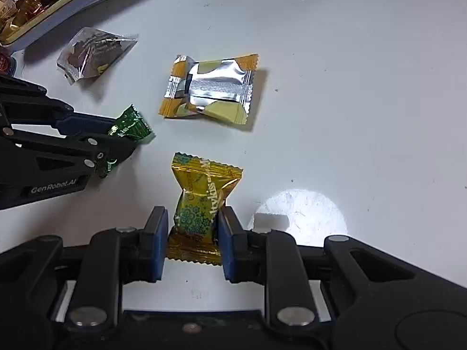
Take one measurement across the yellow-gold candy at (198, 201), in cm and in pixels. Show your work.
Physical size ≈ 4.4 cm
Edges: (184, 260), (208, 160)
Size in pixels = sqrt((208 - 184)^2 + (260 - 160)^2) = 103 px
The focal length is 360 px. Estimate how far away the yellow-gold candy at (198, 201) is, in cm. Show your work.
Distance = focal length * physical size / size in pixels = 360 * 4.4 / 103 = 15.4 cm
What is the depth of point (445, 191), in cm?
16.7
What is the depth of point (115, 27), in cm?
37.4
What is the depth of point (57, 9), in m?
0.362
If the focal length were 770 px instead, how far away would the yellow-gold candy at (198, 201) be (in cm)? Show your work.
Distance = focal length * physical size / size in pixels = 770 * 4.4 / 103 = 32.9 cm
